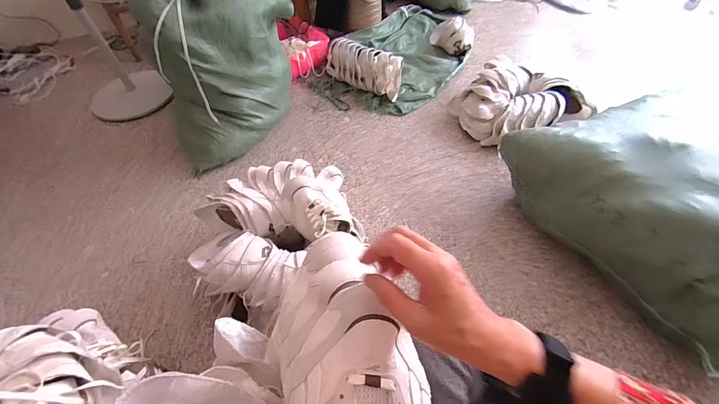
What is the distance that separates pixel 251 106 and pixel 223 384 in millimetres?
1036

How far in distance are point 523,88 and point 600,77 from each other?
0.72 metres

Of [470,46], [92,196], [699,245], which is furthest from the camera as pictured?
[470,46]

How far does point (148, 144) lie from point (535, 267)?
146.3 centimetres

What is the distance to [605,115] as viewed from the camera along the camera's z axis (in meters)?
1.02

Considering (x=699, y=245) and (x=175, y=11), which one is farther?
(x=175, y=11)

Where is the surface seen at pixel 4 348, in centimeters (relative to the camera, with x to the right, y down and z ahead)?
(-52.1, 21.5, 49.4)

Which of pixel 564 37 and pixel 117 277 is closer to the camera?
pixel 117 277

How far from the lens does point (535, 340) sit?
272mm

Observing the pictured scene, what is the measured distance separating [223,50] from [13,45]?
1.67 m

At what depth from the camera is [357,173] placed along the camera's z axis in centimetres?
123.5

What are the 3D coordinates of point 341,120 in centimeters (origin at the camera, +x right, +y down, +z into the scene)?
(-7.8, -34.8, 143.5)

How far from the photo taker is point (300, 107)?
1502 millimetres

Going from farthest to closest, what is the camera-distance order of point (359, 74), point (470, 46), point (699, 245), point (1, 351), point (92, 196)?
1. point (470, 46)
2. point (359, 74)
3. point (92, 196)
4. point (699, 245)
5. point (1, 351)

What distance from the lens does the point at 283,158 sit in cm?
130.8

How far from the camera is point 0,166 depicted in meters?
1.29

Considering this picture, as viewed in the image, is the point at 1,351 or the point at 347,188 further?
the point at 347,188

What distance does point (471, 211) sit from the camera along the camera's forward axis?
3.689 ft

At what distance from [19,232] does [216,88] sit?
2.571 feet

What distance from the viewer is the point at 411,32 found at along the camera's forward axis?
184.5 centimetres

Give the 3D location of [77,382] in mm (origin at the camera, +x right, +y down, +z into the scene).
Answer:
(-436, 279, 520)

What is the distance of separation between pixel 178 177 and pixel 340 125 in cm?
65.5

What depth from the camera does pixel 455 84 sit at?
1.53 meters
